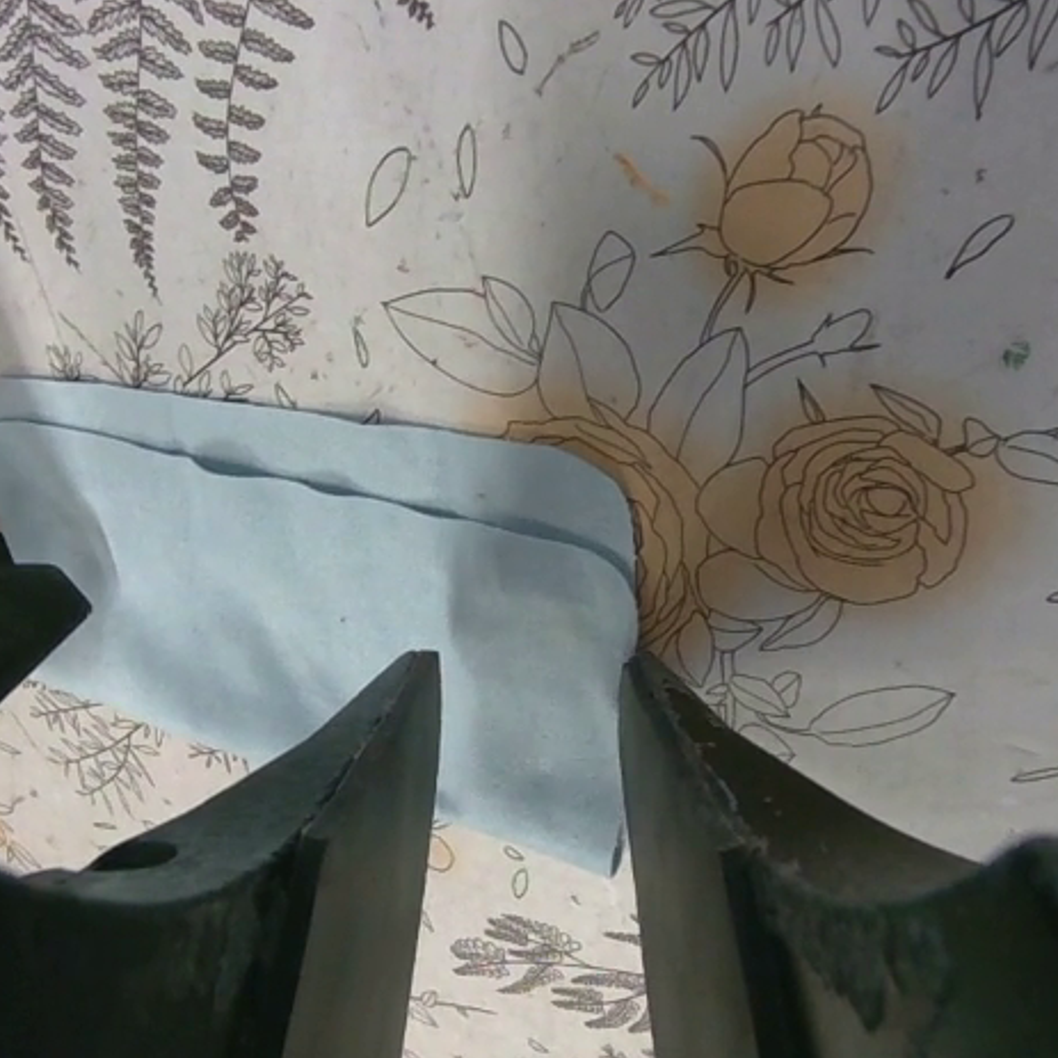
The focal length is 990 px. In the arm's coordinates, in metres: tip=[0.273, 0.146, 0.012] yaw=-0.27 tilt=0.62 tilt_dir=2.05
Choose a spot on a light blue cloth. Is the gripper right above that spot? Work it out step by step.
Light blue cloth: at (284, 547)
Where the gripper would land: (551, 644)
Error right in the image: about -0.052 m
Error up in the image: about 0.006 m
Image right, in the arm's axes = (cos(yaw), sin(yaw)) = (cos(-0.27), sin(-0.27)) = (0.964, -0.267)
Image up, in the arm's axes = (-sin(yaw), cos(yaw)) = (0.267, 0.964)
Move = error right * image right + error up * image up = -0.052 * (0.964, -0.267) + 0.006 * (0.267, 0.964) = (-0.049, 0.020) m
New position = tip + move = (0.273, 0.146) + (-0.049, 0.020) = (0.224, 0.166) m
Length of the move = sqrt((-0.049)^2 + 0.020^2) = 0.053 m
Lined up (within 0.02 m)? 0.053 >= 0.02, so no
